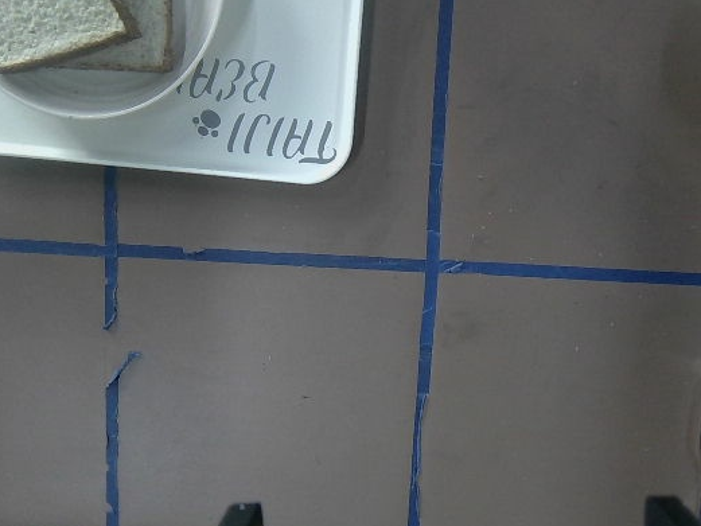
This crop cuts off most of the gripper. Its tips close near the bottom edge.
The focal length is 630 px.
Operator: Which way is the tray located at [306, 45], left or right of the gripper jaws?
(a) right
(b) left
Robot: b
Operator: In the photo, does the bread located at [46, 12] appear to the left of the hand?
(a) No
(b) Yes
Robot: b
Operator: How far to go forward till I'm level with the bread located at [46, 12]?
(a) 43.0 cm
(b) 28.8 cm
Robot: b
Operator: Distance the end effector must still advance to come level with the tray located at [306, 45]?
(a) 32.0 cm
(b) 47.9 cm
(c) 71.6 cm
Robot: a
